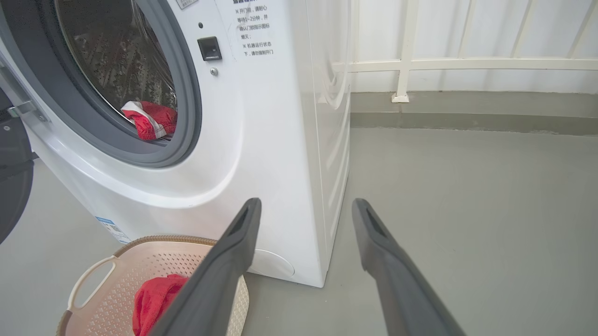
The white railing seen at (466, 64) appears at a camera distance of 87.8 cm.
The washing machine seen at (280, 140) sits 25.8 cm from the camera.
Looking at point (192, 201) and point (326, 130), the one further back is point (192, 201).
